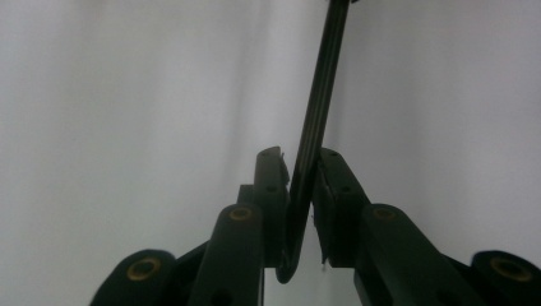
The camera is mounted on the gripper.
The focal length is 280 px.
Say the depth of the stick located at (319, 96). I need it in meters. ~0.087 meters
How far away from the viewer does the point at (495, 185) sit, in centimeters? ~14.9 centimeters
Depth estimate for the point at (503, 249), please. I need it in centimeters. ~14.3 centimeters
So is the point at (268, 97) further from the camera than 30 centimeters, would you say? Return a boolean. false
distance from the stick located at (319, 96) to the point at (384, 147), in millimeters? ~83 millimeters
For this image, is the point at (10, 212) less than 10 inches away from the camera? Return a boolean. true
